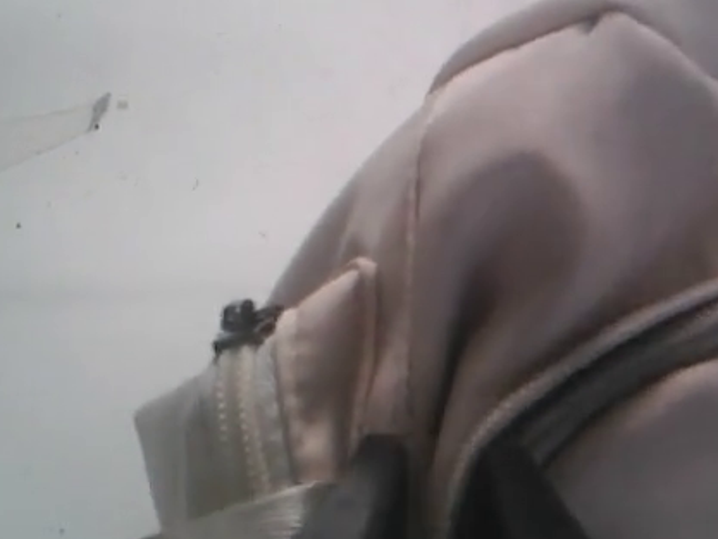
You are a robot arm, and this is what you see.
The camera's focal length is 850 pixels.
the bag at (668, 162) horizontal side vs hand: right
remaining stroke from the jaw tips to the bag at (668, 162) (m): 0.03
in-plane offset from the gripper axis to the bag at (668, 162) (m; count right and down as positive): 0.04, -0.04
